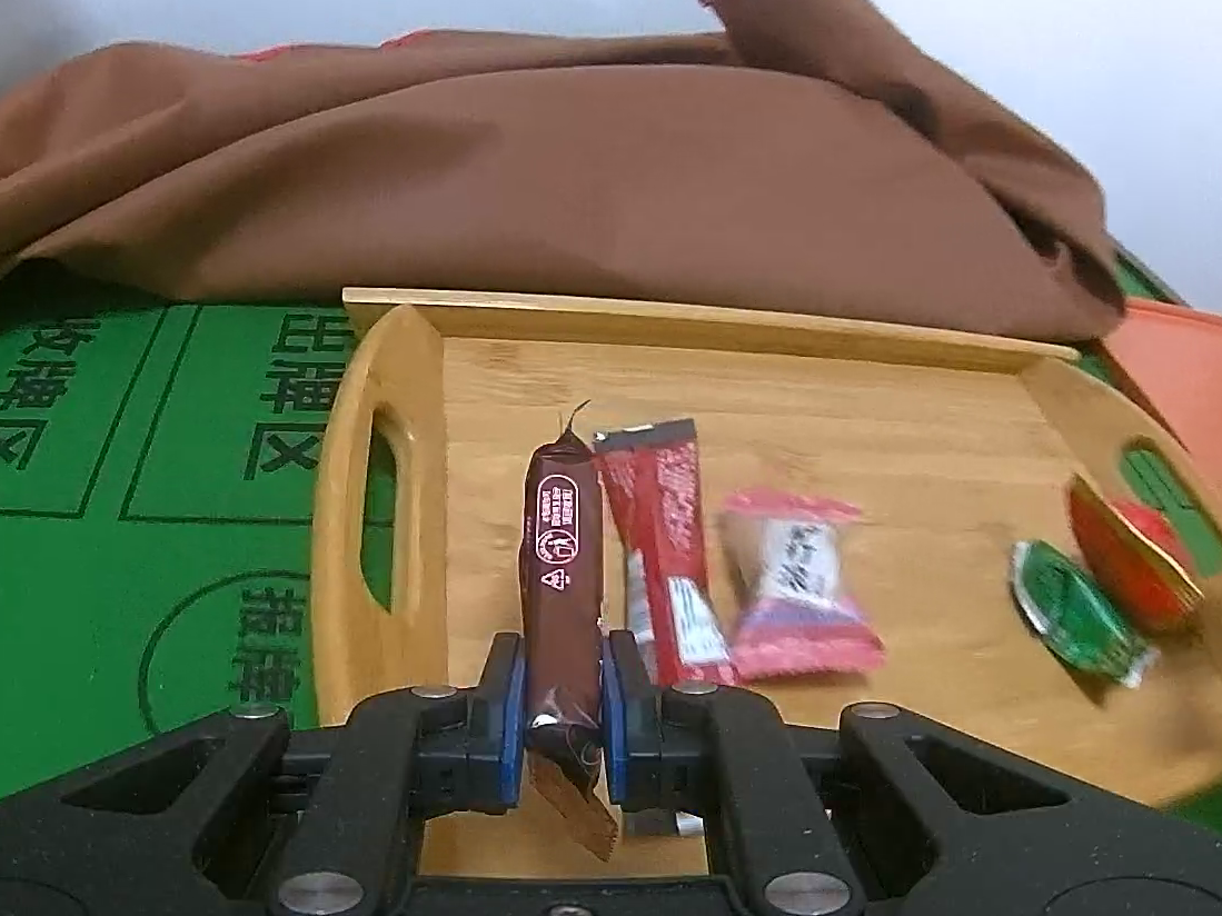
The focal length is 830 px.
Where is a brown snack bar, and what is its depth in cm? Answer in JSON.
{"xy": [564, 516], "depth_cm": 16.1}
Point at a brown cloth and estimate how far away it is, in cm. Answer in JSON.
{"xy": [793, 159], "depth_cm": 44.3}
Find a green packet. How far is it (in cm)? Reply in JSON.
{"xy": [1059, 596], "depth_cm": 24.9}
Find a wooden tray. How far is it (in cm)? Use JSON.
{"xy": [953, 436], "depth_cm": 34.2}
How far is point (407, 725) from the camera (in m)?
0.096
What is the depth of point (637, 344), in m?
0.356
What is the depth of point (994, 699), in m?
0.235
